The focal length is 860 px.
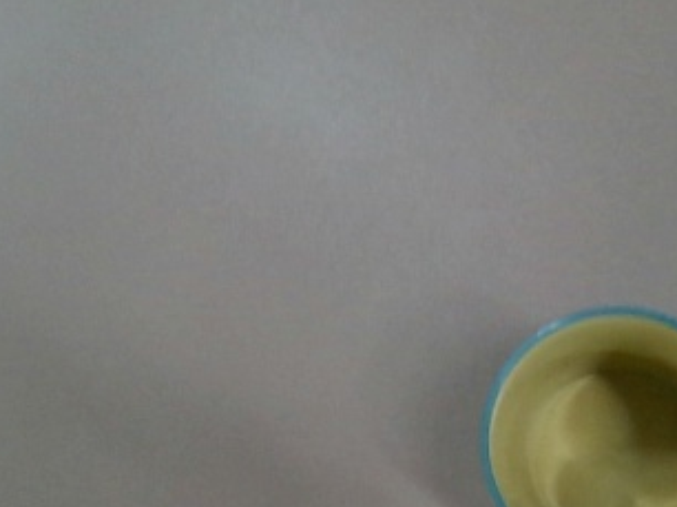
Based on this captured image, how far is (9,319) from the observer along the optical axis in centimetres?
45.3

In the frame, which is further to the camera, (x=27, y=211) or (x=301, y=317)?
(x=27, y=211)

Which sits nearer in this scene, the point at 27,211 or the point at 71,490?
the point at 71,490

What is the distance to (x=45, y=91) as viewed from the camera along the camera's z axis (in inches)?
19.21

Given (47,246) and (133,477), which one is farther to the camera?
(47,246)

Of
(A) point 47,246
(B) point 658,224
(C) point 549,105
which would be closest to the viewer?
(B) point 658,224

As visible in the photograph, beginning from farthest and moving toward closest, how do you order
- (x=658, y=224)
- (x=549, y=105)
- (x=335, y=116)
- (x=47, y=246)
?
(x=47, y=246), (x=335, y=116), (x=549, y=105), (x=658, y=224)

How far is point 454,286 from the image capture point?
38.1 cm

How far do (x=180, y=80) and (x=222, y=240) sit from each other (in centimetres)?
9.4

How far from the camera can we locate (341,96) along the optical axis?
427 mm

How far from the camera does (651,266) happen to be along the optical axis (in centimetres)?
35.6

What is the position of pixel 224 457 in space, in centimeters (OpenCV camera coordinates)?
(-5.2, 9.4, 39.3)

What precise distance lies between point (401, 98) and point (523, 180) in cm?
7.4

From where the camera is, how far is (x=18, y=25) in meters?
0.508

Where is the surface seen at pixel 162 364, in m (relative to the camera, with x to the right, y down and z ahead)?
(-0.085, 0.054, 0.417)

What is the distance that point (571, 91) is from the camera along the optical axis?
0.390 metres

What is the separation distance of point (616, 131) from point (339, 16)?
0.151 m

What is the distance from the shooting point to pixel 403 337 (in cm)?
38.2

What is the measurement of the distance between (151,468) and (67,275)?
0.370 feet

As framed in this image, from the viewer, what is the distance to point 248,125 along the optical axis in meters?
0.440

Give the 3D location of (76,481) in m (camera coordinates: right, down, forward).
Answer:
(-0.127, 0.110, 0.414)

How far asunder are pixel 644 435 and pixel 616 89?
0.155 m

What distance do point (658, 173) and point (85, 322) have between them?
0.283 m
